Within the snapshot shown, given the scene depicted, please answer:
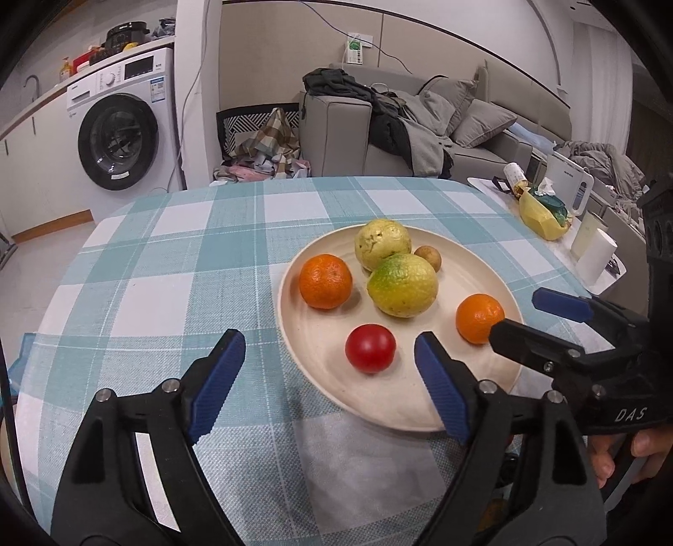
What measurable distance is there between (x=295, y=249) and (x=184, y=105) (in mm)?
1250

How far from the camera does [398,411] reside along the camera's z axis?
155mm

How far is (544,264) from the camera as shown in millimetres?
314

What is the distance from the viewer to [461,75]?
1.547m

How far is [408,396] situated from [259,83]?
189.8cm

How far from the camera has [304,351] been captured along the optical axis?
0.183 metres

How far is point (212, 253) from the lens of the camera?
0.913 feet

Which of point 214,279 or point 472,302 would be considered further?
point 214,279

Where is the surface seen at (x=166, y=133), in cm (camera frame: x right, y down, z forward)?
(-84.1, -67.8, 101.0)

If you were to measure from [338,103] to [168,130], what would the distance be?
2.836 feet

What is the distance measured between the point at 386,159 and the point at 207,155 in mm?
961

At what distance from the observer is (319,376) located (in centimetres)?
16.7

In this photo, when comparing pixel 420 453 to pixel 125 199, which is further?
pixel 125 199

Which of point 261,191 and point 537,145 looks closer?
point 261,191

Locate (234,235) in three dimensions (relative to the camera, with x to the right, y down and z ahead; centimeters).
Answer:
(-11.9, -3.7, 30.8)

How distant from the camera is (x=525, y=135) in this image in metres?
1.475

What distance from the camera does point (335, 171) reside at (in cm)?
116.6
